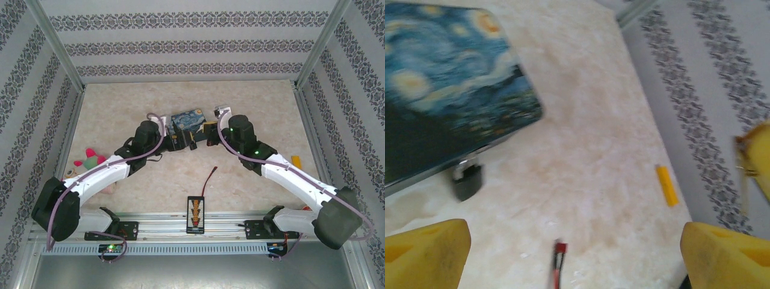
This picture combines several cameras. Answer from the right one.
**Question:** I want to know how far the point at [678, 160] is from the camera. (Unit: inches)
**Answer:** Roughly 27.0 inches.

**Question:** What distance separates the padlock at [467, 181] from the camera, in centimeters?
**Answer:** That's 22.1 centimeters.

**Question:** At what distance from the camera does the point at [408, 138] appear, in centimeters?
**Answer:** It's about 15.7 centimeters away.

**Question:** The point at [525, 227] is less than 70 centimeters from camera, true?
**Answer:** yes

